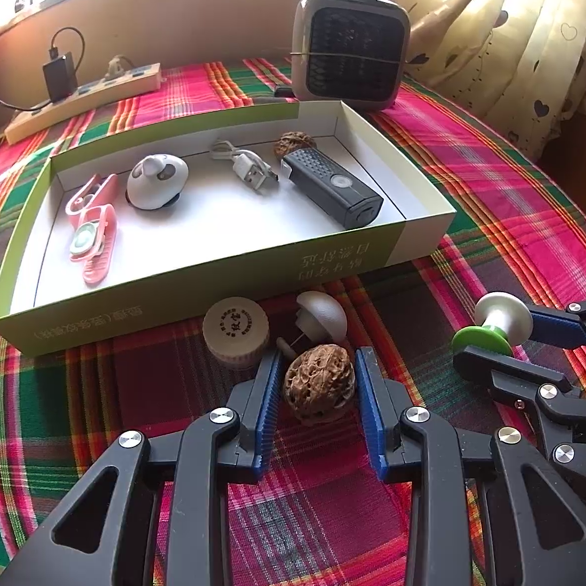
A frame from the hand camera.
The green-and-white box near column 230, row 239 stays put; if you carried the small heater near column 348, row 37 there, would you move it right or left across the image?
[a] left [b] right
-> [a] left
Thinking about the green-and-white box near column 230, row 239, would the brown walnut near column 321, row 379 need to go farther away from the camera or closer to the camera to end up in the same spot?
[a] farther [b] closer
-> [a] farther
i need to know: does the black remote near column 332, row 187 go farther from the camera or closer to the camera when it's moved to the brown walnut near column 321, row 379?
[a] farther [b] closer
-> [b] closer
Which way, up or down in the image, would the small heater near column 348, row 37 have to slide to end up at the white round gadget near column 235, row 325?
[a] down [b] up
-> [a] down
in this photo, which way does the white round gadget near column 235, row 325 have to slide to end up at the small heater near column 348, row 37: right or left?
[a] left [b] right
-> [b] right
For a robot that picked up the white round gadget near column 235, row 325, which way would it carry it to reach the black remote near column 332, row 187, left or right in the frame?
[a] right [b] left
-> [a] right
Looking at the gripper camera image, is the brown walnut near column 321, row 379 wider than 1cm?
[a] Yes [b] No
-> [a] Yes
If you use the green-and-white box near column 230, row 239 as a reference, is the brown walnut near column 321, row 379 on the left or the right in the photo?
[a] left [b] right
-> [b] right
